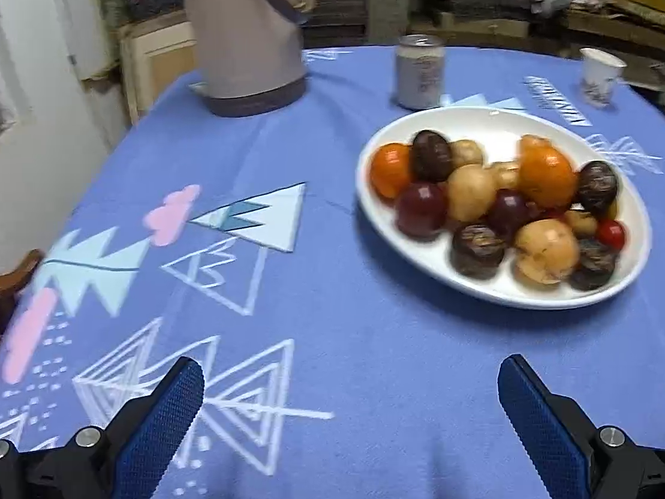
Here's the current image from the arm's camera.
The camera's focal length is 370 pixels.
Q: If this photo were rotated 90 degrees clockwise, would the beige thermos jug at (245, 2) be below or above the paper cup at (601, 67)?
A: above
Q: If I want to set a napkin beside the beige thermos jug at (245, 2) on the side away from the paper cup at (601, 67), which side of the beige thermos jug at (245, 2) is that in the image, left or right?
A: left
